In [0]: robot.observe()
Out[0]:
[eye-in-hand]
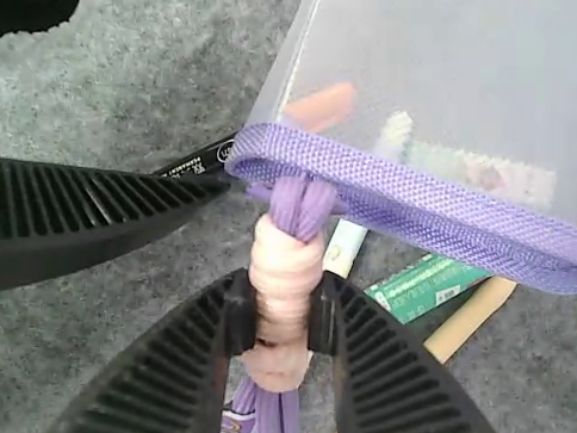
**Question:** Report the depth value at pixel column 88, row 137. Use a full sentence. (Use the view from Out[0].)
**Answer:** The depth of pixel column 88, row 137 is 22.5 cm.

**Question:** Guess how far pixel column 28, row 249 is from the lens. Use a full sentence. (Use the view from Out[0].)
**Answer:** The image puts pixel column 28, row 249 at a depth of 11.4 cm.

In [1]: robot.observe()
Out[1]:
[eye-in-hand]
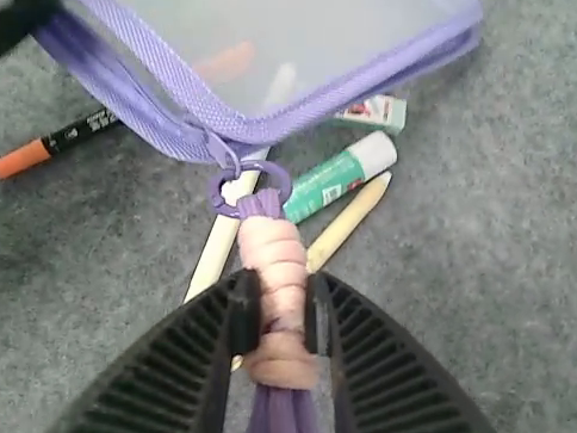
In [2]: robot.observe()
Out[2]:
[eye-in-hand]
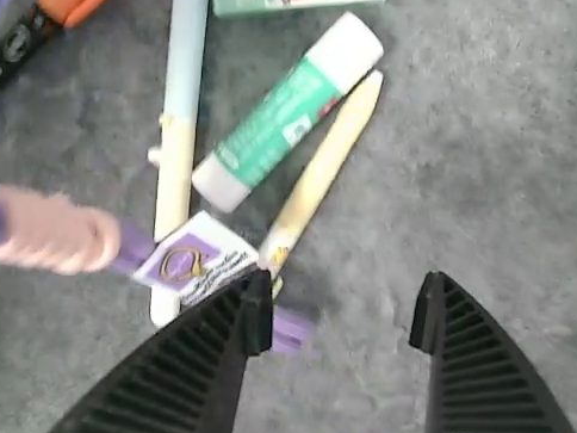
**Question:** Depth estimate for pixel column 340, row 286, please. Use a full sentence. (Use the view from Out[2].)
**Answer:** Pixel column 340, row 286 lies at roughly 21.7 cm from the camera.

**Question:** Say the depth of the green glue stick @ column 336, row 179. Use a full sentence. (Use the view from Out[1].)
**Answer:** The camera's distance to the green glue stick @ column 336, row 179 comes out to 26.7 cm.

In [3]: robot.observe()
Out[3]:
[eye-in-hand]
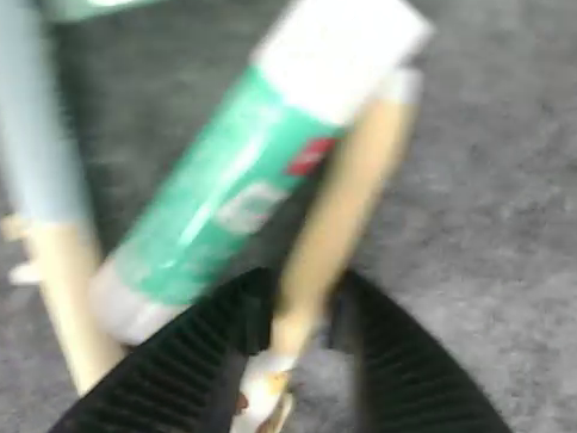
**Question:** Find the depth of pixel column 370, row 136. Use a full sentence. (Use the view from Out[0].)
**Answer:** Relative to the camera, pixel column 370, row 136 sits at a depth of 22.3 cm.

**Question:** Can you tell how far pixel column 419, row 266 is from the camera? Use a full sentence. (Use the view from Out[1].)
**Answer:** The camera sees pixel column 419, row 266 at a depth of 28.3 cm.

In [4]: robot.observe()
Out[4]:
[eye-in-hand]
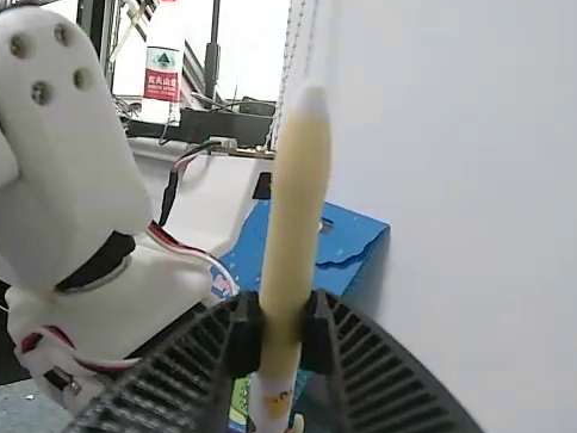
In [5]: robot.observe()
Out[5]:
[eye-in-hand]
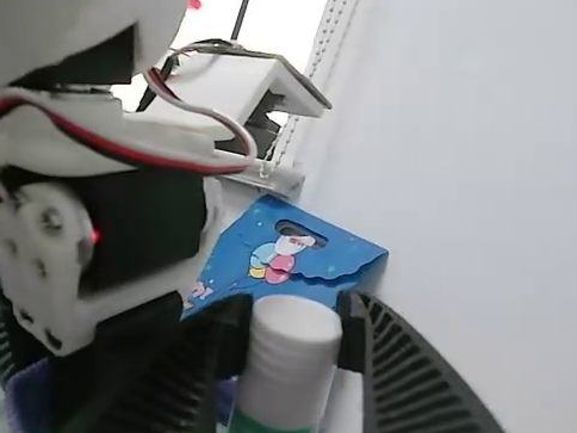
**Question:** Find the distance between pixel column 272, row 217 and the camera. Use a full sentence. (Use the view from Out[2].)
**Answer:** Pixel column 272, row 217 appears at a camera distance of 21.3 cm.

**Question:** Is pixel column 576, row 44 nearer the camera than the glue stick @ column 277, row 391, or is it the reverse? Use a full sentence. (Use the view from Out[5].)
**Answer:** Of the two, pixel column 576, row 44 and the glue stick @ column 277, row 391, the one nearest the camera is the glue stick @ column 277, row 391.

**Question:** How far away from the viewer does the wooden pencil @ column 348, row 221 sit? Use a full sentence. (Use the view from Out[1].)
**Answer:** Judging by eye, the wooden pencil @ column 348, row 221 is 27.4 cm from the camera.

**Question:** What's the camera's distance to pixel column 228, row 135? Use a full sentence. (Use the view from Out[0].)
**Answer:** Looking through the camera, pixel column 228, row 135 is about 21.9 cm away.

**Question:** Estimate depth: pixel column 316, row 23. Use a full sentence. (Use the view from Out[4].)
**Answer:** The z-distance from the camera to pixel column 316, row 23 is 62.2 cm.

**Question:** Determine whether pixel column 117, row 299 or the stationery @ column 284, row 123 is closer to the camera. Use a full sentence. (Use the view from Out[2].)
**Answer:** Depth-wise, of pixel column 117, row 299 and the stationery @ column 284, row 123, the nearer is the stationery @ column 284, row 123.

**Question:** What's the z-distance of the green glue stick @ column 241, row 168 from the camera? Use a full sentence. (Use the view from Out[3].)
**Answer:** The distance from the camera to the green glue stick @ column 241, row 168 is 10.2 cm.

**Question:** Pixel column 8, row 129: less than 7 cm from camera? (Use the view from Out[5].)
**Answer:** No.

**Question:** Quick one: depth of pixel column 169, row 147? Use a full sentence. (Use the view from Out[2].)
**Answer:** The camera's distance to pixel column 169, row 147 comes out to 19.8 cm.

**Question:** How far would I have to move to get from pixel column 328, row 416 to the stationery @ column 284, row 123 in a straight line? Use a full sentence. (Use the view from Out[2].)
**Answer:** distance from pixel column 328, row 416 to the stationery @ column 284, row 123 is roughly 12.4 cm

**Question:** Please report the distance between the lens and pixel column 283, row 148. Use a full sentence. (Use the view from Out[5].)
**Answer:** The range from the camera to pixel column 283, row 148 is 60.5 cm.

